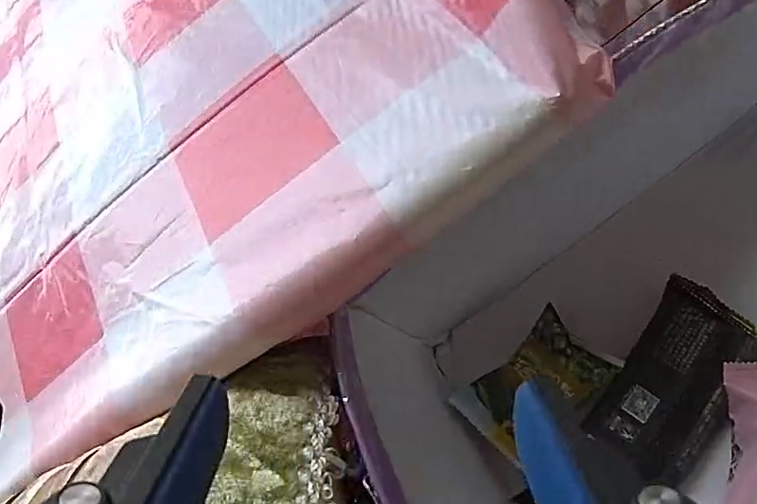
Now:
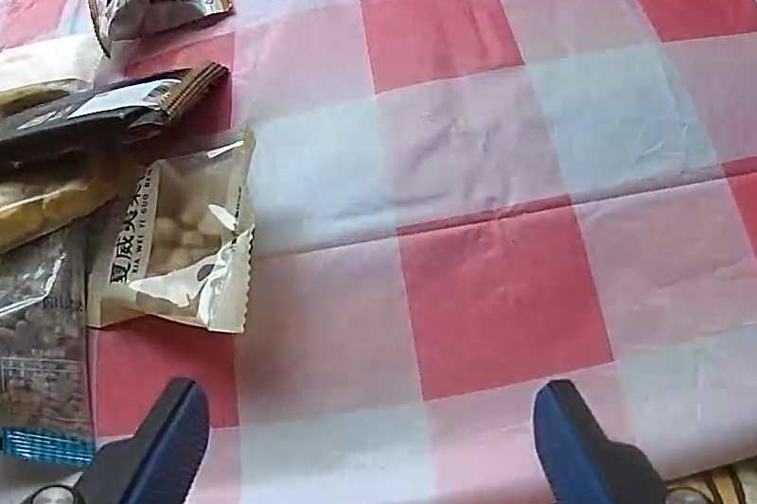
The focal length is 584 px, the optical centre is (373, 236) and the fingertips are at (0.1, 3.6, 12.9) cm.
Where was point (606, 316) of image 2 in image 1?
[98, 305]
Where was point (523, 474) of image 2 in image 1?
[62, 432]
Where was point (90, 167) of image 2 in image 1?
out of view
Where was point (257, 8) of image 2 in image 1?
out of view
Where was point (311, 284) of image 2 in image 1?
out of view
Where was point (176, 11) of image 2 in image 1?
out of view
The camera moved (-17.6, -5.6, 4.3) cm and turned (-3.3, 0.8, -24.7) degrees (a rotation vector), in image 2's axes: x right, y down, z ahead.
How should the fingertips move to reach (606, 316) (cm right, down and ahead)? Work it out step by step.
Same point in image 1: (98, 305)
Lens distortion: too large to triangulate
Estimated depth ≈ 16.1 cm
Right of the camera ≈ 6.8 cm
Down from the camera ≈ 2.4 cm
Offset = (right, down, depth) - fingertips = (6.8, 2.4, 16.1) - (0.1, 3.6, 12.9) = (6.7, -1.2, 3.2) cm
Between the fingers? no
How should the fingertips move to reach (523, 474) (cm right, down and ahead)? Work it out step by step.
Same point in image 1: (62, 432)
Lens distortion: too large to triangulate
Estimated depth ≈ 14.5 cm
Right of the camera ≈ 4.1 cm
Down from the camera ≈ 6.4 cm
Offset = (right, down, depth) - fingertips = (4.1, 6.4, 14.5) - (0.1, 3.6, 12.9) = (4.0, 2.8, 1.6) cm
Between the fingers? no
